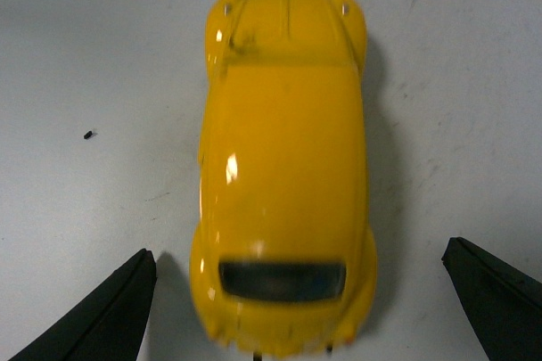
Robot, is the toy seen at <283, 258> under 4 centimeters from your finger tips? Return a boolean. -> true
